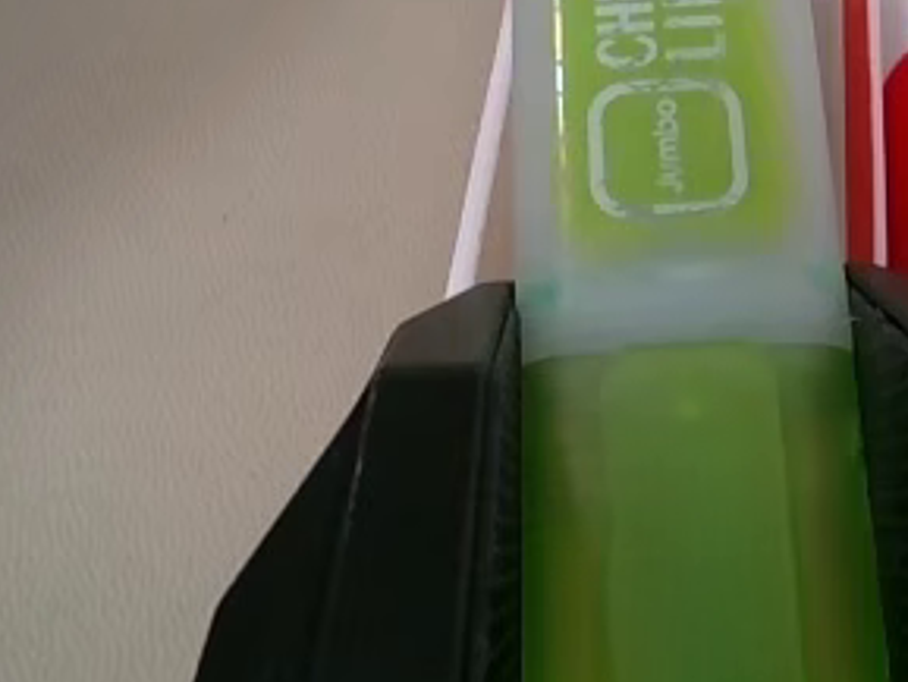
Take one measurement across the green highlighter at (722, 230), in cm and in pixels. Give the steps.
Physical span ≈ 2.4 cm
Opposite edges: (520, 233), (834, 229)
Span in pixels = √((834 - 520)² + (233 - 229)²) = 314 px
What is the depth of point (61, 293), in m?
0.144
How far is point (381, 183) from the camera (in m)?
0.153
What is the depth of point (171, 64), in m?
0.163
